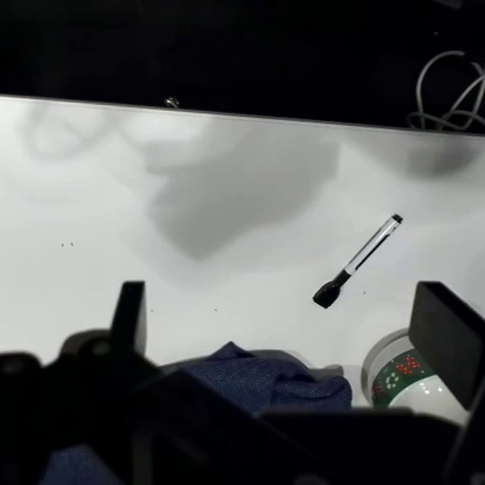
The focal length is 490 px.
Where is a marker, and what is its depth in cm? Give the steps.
Position in the image: (325, 297)
Edge pixels: (318, 304), (401, 218)
Span in pixels = √((401 - 318)² + (304 - 218)²) = 120 px
True span ≈ 12.1 cm
Depth = focal length · true span / span in pixels = 490 · 12.1 / 120 = 49.4 cm
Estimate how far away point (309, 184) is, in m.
0.481
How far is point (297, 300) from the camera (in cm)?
53.6
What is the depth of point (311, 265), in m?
0.517
